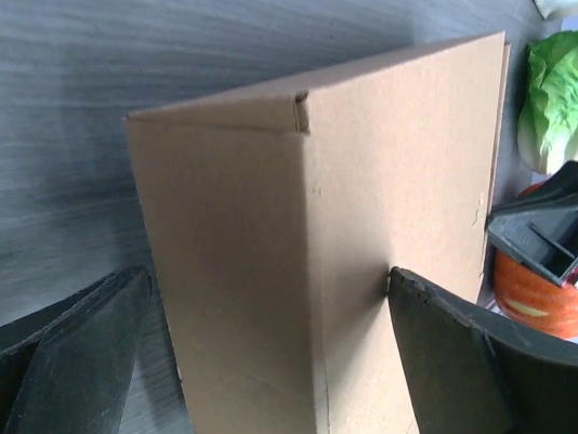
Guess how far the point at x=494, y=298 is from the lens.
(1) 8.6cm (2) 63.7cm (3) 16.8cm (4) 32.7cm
(2)
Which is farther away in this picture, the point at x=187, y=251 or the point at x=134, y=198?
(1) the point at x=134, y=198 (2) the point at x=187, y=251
(1)
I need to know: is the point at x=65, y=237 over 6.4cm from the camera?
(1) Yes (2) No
(1)
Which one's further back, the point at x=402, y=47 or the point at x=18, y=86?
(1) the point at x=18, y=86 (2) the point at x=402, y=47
(2)
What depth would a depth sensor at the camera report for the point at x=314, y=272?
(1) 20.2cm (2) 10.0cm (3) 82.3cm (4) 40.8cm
(2)
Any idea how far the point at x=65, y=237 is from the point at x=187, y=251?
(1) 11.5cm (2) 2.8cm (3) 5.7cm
(3)
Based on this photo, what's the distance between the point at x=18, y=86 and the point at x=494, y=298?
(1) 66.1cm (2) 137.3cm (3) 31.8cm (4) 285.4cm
(1)
